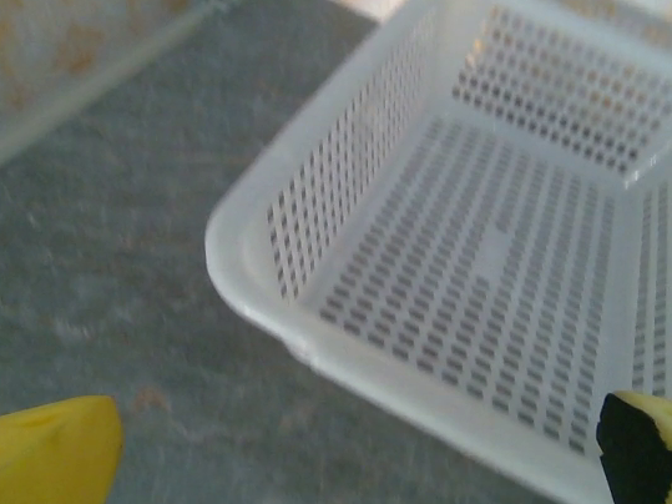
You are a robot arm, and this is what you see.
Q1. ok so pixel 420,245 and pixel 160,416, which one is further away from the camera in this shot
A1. Pixel 420,245.

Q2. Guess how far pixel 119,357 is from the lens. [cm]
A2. Close to 26 cm.

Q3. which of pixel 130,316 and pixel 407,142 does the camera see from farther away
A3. Pixel 407,142, it's more distant.

